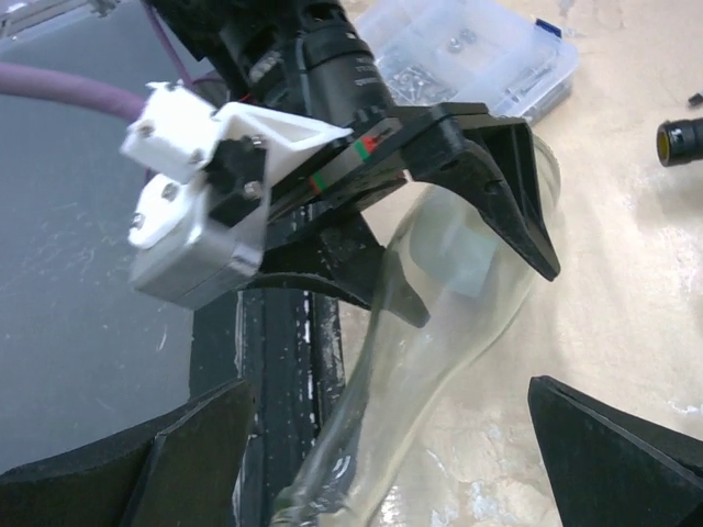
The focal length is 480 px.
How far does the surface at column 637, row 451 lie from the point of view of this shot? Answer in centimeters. 8
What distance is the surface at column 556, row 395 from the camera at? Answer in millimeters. 117
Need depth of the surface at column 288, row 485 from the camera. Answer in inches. 14
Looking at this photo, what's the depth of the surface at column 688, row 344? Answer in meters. 0.29
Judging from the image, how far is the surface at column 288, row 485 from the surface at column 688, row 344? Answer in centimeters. 29
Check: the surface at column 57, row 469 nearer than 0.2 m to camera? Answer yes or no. yes
